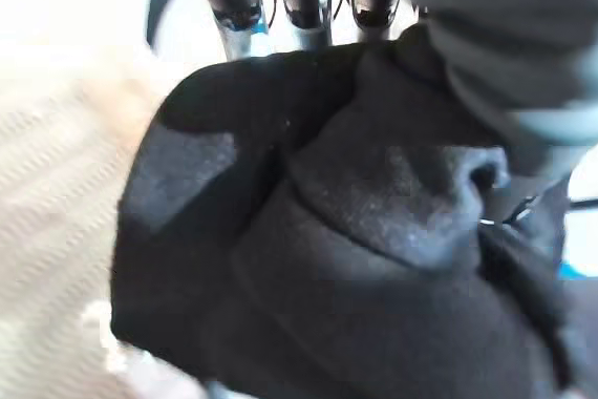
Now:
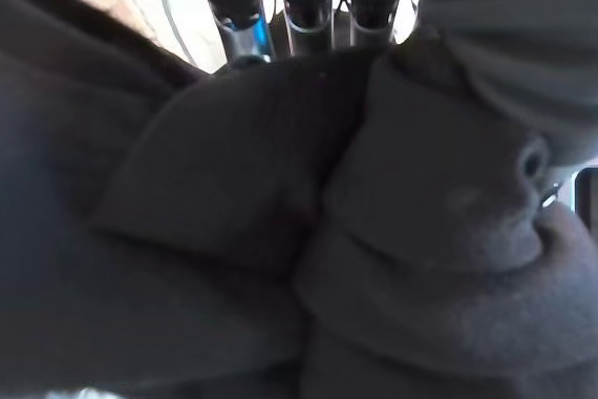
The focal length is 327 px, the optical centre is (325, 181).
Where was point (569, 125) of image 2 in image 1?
on the gripper
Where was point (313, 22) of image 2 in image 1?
on the gripper
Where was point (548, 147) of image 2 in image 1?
on the gripper
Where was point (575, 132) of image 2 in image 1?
on the gripper
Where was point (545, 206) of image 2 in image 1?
on the gripper
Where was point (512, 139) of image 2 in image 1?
on the gripper
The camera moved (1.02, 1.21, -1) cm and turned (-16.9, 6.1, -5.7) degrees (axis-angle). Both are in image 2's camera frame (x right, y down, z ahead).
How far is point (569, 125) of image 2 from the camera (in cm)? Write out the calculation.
In image 1: it moves with the camera, so can't triangulate
Depth ~ 6.3 cm
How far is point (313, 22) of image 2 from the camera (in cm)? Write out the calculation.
In image 1: it moves with the camera, so can't triangulate
Depth ~ 10.9 cm
